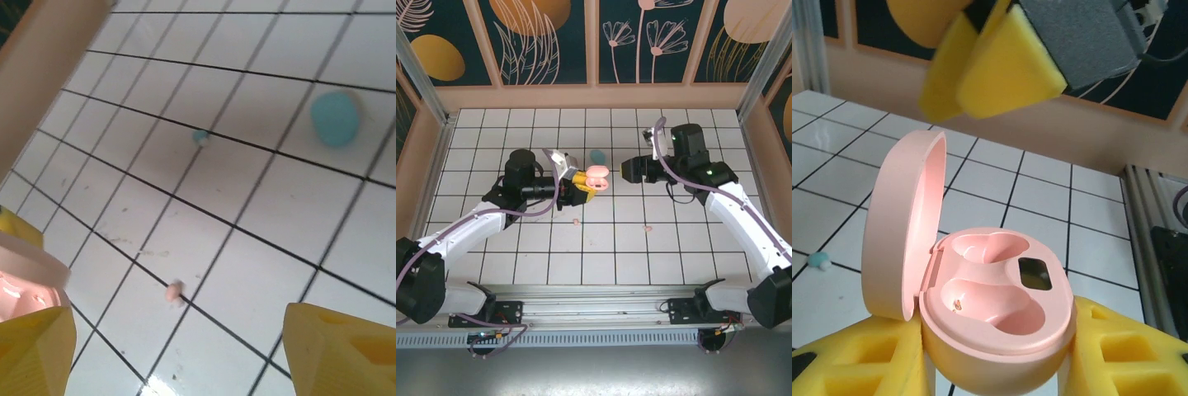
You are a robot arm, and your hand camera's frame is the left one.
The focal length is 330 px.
Q: How far ahead of the fingertips, along the approach axis, is the teal earbud at x=200, y=137? No need to be exact. Write numbers in words.
A: Fourteen inches
Q: Please estimate the fingertips' distance from the teal oval case at x=335, y=118. No need to be exact. Write numbers in words.
A: Twelve inches
